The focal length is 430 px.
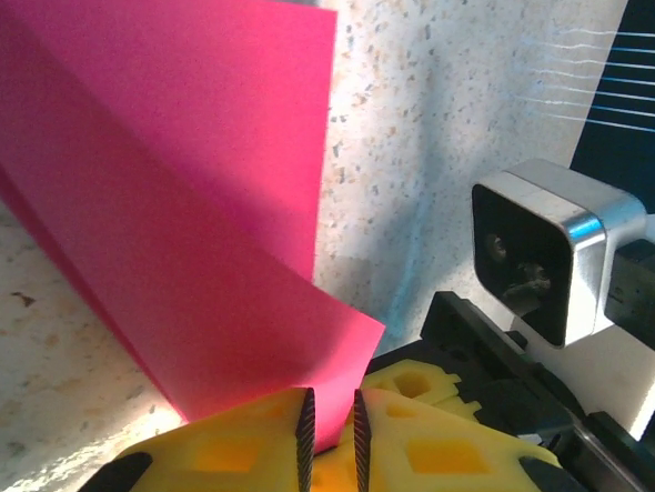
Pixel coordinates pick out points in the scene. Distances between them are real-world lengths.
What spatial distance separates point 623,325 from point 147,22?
0.415 feet

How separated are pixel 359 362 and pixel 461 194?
139 mm

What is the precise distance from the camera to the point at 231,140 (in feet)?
0.28

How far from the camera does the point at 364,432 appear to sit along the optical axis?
7.6 cm

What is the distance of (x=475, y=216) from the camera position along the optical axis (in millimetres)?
135

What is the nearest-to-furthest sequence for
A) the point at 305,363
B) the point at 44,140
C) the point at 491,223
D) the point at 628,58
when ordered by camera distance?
the point at 44,140, the point at 305,363, the point at 491,223, the point at 628,58

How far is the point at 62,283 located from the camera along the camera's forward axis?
0.07m

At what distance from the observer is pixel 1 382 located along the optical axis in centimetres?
6.4

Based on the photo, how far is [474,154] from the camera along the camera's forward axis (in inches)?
8.44

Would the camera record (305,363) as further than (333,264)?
No

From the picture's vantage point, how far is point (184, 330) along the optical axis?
8.6cm

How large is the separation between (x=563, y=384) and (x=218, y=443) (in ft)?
0.41

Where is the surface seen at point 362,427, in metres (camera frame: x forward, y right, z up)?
(0.078, 0.006, -0.033)

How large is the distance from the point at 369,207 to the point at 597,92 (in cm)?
55.9

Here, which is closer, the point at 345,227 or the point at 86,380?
the point at 86,380

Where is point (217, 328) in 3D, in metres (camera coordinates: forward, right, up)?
(0.087, -0.022, -0.017)

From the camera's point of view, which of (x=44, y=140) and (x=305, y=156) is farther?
(x=305, y=156)

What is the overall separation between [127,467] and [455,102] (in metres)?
0.16

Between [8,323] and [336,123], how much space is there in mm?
82

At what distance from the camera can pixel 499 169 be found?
0.26 meters

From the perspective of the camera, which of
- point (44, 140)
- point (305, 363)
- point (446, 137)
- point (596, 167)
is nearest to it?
point (44, 140)

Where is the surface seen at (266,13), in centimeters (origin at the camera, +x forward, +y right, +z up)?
(8.1, -1.1, 4.4)

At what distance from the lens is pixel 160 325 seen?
8.4 cm
